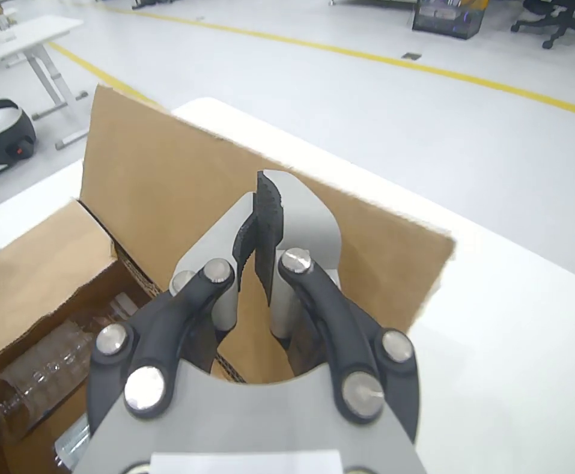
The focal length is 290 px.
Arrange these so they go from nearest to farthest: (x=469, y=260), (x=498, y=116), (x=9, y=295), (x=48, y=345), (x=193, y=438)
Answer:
(x=193, y=438) < (x=9, y=295) < (x=48, y=345) < (x=469, y=260) < (x=498, y=116)

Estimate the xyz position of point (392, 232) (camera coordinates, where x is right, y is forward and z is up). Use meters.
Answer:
(0.042, 0.122, 0.002)

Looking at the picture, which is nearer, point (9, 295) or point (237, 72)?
point (9, 295)

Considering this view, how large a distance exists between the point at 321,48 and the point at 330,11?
988mm

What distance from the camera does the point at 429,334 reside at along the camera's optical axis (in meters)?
0.33

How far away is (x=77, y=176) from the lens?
0.55 meters

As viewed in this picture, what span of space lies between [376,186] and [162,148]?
1.147 ft

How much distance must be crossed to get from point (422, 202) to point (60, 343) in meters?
0.49

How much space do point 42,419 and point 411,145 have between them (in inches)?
61.96

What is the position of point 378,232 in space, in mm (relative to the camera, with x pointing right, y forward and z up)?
(37, 125, 1)

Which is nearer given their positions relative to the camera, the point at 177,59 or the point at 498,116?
the point at 498,116

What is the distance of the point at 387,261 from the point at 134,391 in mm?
99

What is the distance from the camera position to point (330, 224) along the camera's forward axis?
0.10m

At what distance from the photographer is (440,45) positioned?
202.3 centimetres

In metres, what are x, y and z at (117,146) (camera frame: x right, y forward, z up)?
(-0.145, 0.224, 0.074)

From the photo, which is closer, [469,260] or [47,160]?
[469,260]

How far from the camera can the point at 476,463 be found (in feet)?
0.87

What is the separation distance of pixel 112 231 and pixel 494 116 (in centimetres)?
187.5

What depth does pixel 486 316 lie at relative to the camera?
1.094 feet

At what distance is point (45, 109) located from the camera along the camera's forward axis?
199.8 cm

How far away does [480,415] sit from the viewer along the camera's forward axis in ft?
0.93

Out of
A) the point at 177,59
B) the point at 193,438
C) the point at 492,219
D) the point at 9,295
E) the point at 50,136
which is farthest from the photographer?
the point at 177,59

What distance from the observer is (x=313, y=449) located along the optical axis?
0.183 feet
